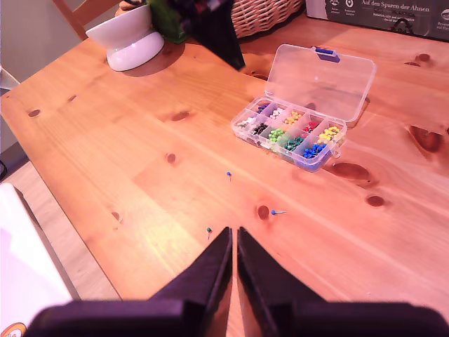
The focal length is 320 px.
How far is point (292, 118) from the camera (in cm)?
37.7
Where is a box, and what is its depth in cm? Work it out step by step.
Pixel: (317, 84)
Endpoints: (277, 154), (327, 51)
Apparent size = sqrt((327 - 277)^2 + (154 - 51)^2) = 114 px
Real size: about 13.1 cm
Distance from the camera = focal length * real size / apparent size = 320 * 13.1 / 114 = 36.8 cm
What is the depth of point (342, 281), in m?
0.251
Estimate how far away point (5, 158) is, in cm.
199.2
